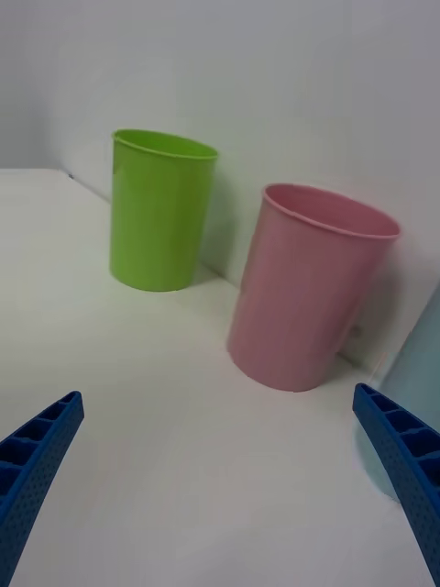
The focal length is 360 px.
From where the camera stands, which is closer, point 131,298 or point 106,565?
point 106,565

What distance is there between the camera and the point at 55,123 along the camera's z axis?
95.6 cm

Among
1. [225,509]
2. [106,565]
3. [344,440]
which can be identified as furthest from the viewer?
[344,440]

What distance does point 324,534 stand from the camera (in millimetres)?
315

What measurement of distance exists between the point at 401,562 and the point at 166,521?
207 millimetres

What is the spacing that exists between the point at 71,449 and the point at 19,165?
45.06 inches

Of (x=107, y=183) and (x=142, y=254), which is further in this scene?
(x=107, y=183)

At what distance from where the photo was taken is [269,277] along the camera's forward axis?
40.2 cm

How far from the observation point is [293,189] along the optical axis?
1.556 feet

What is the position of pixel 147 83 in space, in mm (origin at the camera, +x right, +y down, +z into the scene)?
(-133, -409, 687)

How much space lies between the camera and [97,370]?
0.42m

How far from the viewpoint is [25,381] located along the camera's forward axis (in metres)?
0.39

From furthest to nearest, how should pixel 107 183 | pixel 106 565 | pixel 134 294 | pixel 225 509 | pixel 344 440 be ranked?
pixel 107 183 → pixel 134 294 → pixel 344 440 → pixel 225 509 → pixel 106 565

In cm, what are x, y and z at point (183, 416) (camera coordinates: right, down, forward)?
(-3.5, 13.2, 39.3)

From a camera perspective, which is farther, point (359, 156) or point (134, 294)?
point (134, 294)

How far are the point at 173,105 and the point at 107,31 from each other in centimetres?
24.5

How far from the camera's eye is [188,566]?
273 millimetres

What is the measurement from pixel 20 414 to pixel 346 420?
36.6 cm

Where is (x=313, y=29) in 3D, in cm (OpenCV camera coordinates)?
(12.5, -34.5, 46.1)

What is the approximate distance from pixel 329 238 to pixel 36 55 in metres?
1.01

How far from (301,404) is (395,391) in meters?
0.12

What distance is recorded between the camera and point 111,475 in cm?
32.1

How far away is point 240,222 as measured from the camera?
626 mm
